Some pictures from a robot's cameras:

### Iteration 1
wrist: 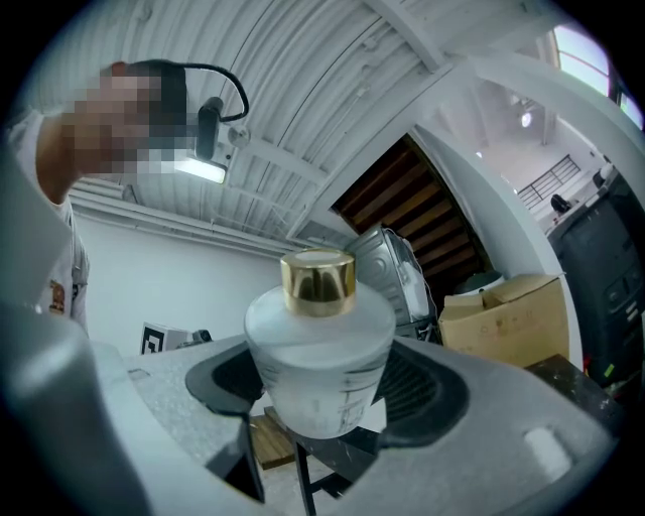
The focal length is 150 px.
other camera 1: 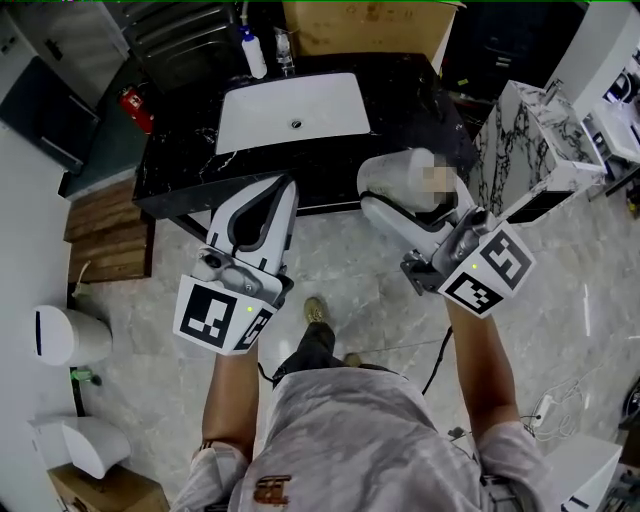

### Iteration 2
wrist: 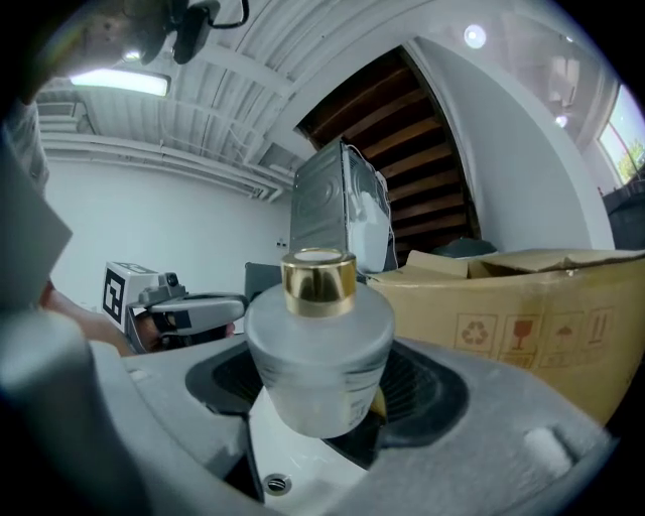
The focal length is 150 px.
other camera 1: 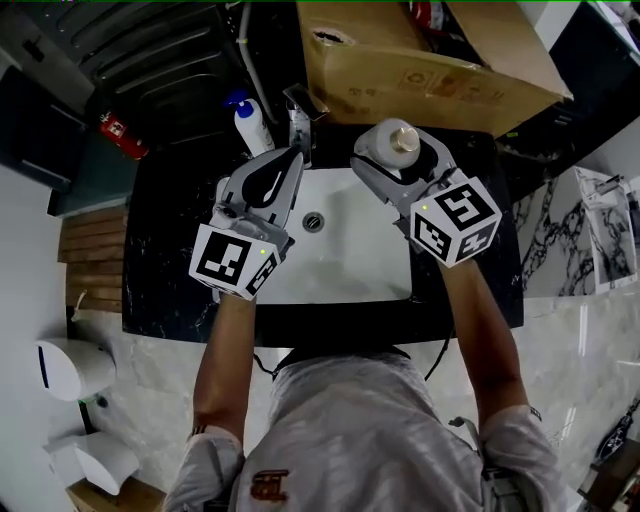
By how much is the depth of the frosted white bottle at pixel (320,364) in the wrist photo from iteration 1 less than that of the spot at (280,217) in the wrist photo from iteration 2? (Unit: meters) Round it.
2.6 m
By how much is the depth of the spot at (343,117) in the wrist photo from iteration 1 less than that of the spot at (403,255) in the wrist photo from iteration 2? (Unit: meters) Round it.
1.0 m
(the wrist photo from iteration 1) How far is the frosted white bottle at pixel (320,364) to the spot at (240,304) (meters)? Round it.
2.4 m
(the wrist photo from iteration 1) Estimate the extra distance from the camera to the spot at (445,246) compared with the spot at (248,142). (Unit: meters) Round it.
0.8 m
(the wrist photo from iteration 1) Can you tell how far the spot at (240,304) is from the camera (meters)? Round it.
2.0 m
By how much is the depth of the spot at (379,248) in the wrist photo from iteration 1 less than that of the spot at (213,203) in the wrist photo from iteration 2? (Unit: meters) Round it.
0.6 m
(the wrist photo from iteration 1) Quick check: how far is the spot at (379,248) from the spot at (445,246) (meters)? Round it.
1.4 m
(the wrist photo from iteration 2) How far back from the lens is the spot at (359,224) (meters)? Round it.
0.7 m
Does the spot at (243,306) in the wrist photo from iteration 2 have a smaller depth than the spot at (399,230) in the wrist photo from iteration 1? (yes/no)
Yes
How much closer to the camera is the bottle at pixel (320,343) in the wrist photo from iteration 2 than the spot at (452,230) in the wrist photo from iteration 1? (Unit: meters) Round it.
1.6 m
